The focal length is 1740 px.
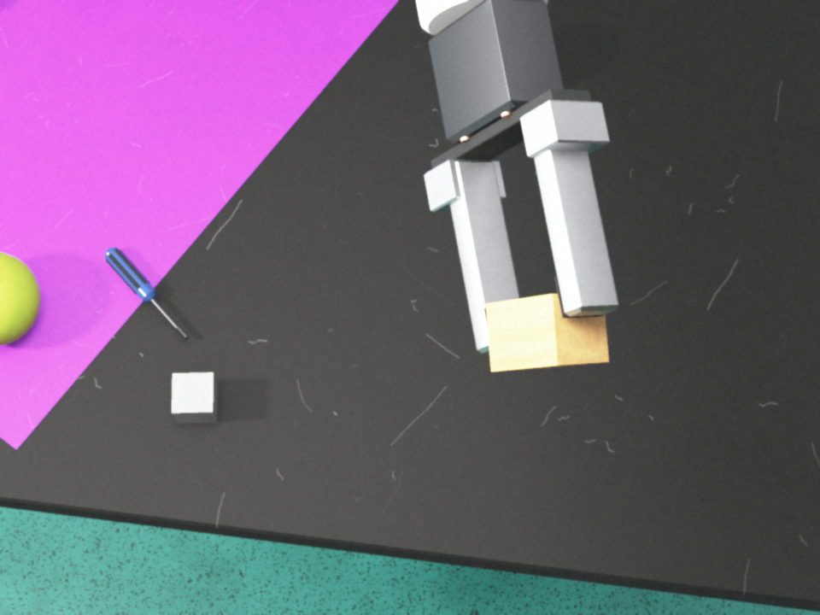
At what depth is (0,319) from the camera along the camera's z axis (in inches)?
45.01

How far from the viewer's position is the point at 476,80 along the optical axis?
819 millimetres

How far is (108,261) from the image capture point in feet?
3.94

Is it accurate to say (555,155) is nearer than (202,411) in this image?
Yes

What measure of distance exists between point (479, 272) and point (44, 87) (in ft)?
1.75

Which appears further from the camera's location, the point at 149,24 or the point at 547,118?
the point at 149,24

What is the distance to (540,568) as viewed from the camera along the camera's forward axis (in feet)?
3.75

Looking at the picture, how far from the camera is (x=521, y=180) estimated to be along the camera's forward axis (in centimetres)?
122.8

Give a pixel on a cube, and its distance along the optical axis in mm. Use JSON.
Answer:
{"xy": [195, 397], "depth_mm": 1150}

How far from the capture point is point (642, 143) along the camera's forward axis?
4.056 ft

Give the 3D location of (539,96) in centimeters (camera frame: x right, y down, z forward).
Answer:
(5.9, -9.6, 79.0)

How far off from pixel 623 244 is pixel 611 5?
18.7 centimetres

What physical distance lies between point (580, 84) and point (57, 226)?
38.6cm

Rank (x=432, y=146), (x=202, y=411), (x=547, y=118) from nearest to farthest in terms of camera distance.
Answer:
(x=547, y=118) < (x=202, y=411) < (x=432, y=146)

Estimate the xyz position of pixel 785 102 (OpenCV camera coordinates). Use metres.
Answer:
(0.269, -0.147, 1.246)

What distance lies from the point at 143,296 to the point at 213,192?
0.306ft

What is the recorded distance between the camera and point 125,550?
2.01 m

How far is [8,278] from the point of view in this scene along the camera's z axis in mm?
1146
